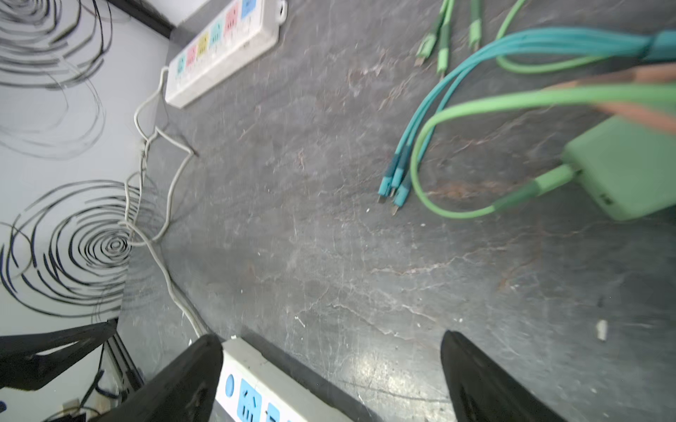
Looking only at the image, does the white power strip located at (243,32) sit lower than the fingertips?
No.
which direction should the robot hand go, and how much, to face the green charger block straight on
12.8 centimeters to the right and 6.3 centimeters up.
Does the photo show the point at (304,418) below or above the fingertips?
Below.
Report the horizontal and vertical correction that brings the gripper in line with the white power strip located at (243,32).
11.0 centimeters to the left and 14.2 centimeters up.
